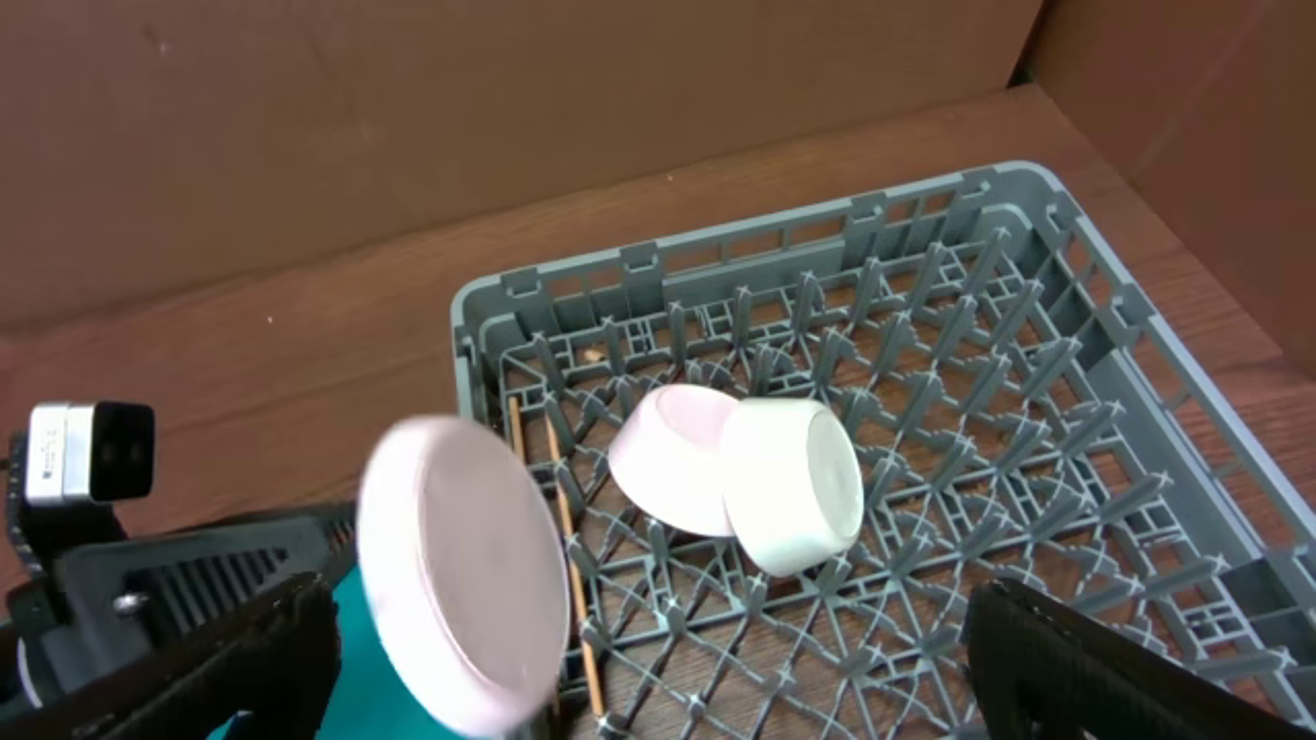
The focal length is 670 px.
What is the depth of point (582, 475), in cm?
52.6
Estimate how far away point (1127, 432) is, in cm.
48.8
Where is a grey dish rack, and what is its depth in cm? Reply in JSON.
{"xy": [930, 301], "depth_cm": 58.5}
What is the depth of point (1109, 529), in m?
0.47
